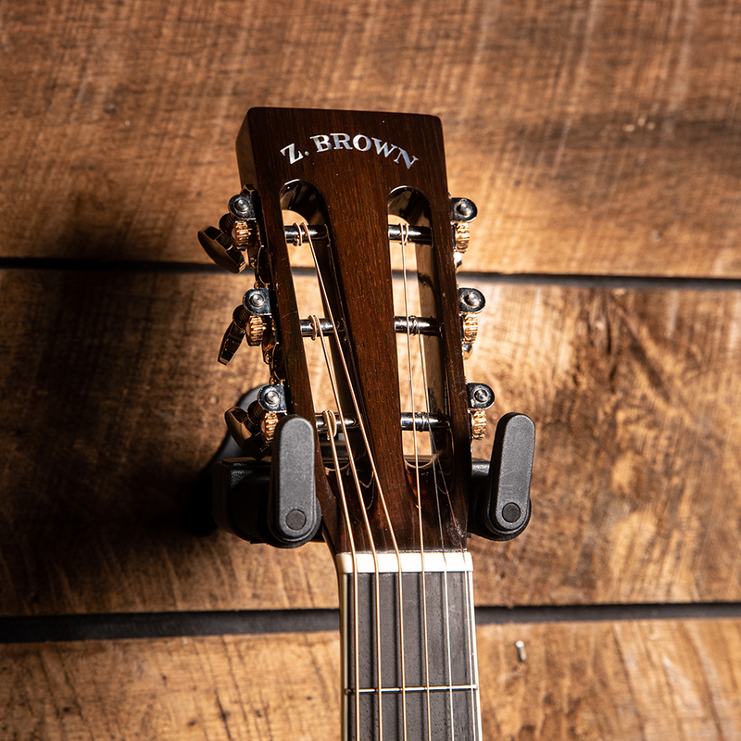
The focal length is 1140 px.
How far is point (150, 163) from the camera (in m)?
0.472
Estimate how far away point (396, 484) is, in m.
0.382
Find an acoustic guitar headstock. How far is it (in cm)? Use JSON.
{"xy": [362, 327], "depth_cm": 38.7}
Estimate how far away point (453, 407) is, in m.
0.392
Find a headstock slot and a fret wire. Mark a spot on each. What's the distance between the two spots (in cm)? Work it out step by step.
Headstock slot: at (413, 332), depth ~ 39.8 cm
Fret wire: at (416, 689), depth ~ 37.0 cm
Difference across the image ~ 11.7 cm
Depth difference = 39.8 - 37.0 = 2.8 cm
Total distance = sqrt(difference across the image**2 + depth difference**2) = sqrt(11.7**2 + 2.8**2) = 12.0 cm
